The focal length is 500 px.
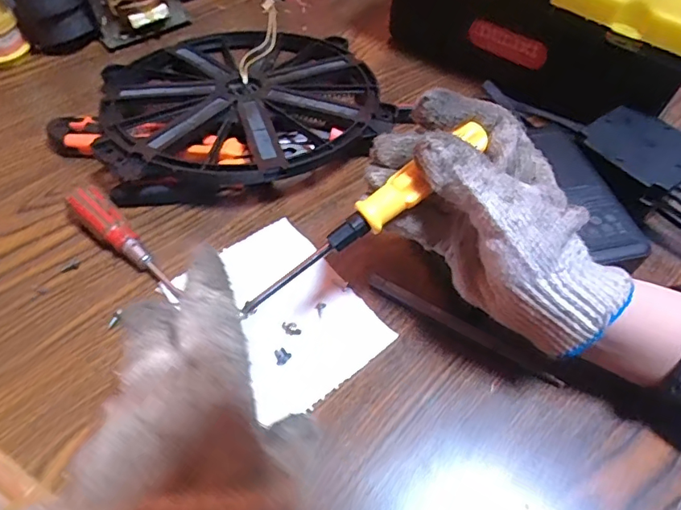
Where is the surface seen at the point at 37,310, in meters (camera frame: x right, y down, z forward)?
(-0.203, 0.037, 0.333)

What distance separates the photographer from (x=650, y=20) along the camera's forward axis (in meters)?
0.357

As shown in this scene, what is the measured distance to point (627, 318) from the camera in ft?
0.868

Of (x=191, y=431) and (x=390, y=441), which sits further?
(x=390, y=441)

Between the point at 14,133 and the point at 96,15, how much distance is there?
0.480ft

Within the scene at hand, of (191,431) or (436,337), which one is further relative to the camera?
(436,337)

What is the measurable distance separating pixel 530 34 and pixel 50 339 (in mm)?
442

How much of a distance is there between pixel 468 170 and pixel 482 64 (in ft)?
0.962

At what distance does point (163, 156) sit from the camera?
37.1 centimetres

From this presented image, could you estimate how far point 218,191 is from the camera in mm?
403

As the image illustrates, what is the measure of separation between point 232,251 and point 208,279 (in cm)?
17.7

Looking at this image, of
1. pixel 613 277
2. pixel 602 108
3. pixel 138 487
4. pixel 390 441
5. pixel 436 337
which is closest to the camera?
pixel 138 487

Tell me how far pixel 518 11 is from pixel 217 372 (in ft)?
1.341

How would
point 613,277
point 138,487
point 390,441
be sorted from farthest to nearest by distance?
point 390,441, point 613,277, point 138,487

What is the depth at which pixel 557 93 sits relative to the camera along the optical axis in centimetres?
45.8

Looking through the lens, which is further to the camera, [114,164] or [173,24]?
[173,24]

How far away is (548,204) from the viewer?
0.253 meters

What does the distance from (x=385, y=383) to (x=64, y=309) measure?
21.9 centimetres

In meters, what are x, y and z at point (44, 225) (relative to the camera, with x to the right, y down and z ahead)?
(-0.224, -0.022, 0.376)

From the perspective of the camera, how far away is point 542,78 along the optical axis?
17.93 inches

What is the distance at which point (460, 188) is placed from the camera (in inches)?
10.01

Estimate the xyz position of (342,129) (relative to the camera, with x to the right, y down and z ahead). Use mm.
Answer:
(2, -106, 422)

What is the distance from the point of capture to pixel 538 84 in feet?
1.529
